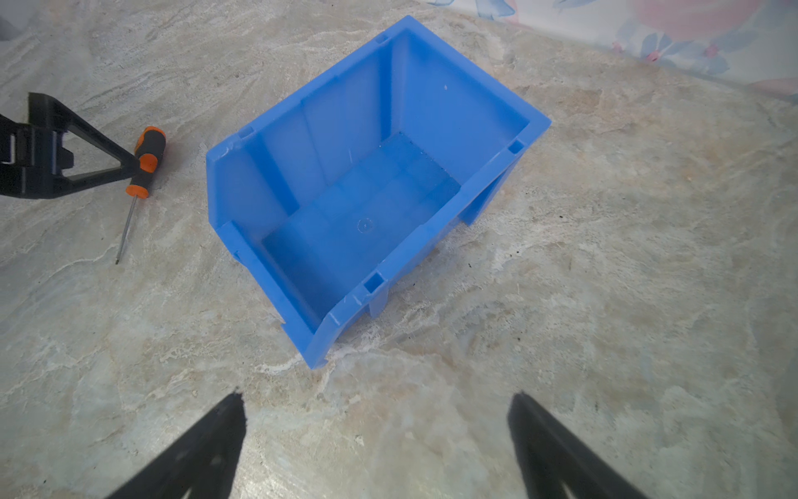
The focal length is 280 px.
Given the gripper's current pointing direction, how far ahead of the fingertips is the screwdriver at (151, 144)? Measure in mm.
Estimated 274 millimetres.

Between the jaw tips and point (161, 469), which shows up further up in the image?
The jaw tips are further up in the image.

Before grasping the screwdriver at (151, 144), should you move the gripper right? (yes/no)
no

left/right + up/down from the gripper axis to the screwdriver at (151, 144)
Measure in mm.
Go 254 millimetres to the left and 43 millimetres up.

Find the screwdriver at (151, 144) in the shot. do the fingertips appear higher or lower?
The fingertips are lower in the shot.

